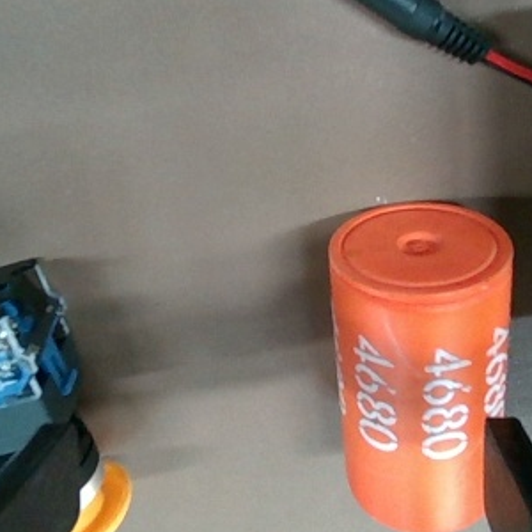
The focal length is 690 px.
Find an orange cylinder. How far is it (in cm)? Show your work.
Pixel: (419, 270)
Endpoints: (337, 368), (506, 368)
Span in the image = 506 − 337 = 169 px
True span ≈ 4.3 cm
Depth = focal length × true span ÷ span in the image = 690 × 4.3 ÷ 169 = 17.6 cm
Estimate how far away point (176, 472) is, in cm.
22.1
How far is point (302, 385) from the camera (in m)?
0.21
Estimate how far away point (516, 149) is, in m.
0.19
